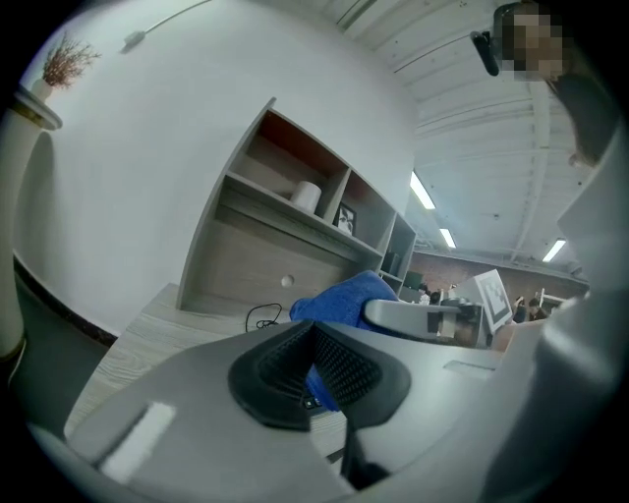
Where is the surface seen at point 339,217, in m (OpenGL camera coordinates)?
(0.101, 0.130, -0.586)

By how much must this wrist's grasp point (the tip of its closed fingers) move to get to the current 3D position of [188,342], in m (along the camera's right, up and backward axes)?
(-0.240, -0.118, -0.085)

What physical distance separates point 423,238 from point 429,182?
2.724m

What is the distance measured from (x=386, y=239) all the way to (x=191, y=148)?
0.802 m

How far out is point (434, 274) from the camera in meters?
4.154

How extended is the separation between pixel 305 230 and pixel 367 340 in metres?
0.479

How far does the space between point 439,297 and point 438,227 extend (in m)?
4.583

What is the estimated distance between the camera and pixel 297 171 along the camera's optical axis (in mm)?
499

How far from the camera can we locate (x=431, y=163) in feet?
5.791

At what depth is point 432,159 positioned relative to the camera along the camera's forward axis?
171.4cm

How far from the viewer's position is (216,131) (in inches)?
14.04

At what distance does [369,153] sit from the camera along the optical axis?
27.47 inches

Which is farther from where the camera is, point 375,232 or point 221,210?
point 375,232

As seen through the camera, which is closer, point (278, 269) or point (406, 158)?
point (278, 269)

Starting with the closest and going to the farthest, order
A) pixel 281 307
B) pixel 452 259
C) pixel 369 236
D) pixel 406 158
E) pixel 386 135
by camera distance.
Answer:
1. pixel 281 307
2. pixel 369 236
3. pixel 386 135
4. pixel 406 158
5. pixel 452 259

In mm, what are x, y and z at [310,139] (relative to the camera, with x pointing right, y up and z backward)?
(-14, 325, -379)

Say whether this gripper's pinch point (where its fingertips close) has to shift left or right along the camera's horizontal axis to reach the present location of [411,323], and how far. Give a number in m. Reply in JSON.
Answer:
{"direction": "right", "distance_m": 0.084}

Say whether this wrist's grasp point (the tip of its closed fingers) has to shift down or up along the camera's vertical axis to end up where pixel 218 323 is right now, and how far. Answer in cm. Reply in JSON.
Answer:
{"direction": "down", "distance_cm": 12.4}

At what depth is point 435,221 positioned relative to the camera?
3.198 metres

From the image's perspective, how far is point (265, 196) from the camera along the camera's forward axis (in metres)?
0.363

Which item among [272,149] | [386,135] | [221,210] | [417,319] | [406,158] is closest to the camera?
[417,319]

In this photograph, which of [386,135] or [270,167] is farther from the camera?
[386,135]

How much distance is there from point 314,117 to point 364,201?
448 mm

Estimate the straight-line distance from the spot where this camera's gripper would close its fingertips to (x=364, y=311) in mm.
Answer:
55

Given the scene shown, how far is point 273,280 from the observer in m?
0.519

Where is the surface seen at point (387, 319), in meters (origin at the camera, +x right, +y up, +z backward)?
(0.071, -0.069, -0.127)

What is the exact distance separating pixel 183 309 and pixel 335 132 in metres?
0.869
